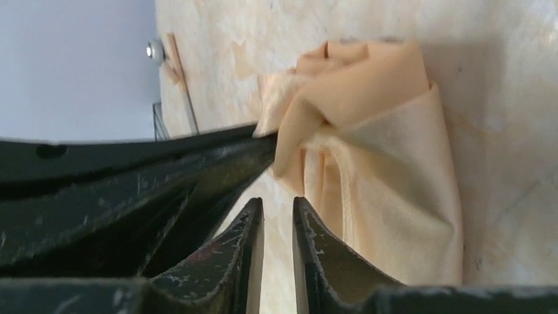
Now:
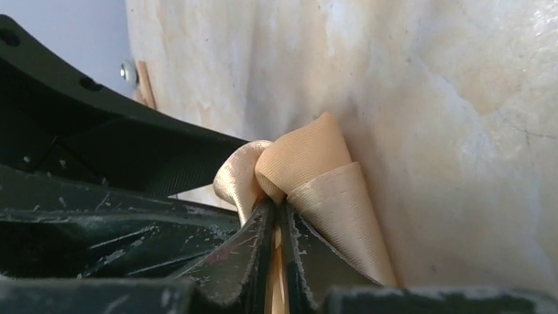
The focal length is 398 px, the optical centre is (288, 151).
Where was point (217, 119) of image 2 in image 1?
[253, 48]
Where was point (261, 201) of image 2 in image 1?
moved
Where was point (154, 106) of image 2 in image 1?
[182, 73]
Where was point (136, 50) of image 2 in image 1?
[164, 25]
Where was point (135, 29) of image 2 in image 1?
[163, 6]
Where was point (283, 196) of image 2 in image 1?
moved
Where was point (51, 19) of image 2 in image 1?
[83, 2]
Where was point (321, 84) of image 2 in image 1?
out of view
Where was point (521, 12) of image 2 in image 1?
out of view
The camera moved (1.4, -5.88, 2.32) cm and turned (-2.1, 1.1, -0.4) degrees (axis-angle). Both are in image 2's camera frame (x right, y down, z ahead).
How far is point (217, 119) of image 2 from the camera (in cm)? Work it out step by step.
Same point in image 1: (253, 48)
Lens distortion: small
Without the rotation = (253, 48) rotated by (2.1, -1.1, 0.4) degrees = (246, 32)
Parallax in y = 32 - 119 = -87 px
Pixels from centre = 32 - 151 = -119 px
Depth = (focal length * move down - pixels from centre * move ahead) / parallax = (398 * (-5.88) - (-119) * 2.32) / (-87) = (-2340.24 - (-276.08)) / (-87) = -2064.16 / (-87) = 23.7 cm
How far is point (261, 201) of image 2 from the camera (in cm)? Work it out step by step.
Same point in image 1: it moved, so can't triangulate
Depth ≈ 13.2 cm
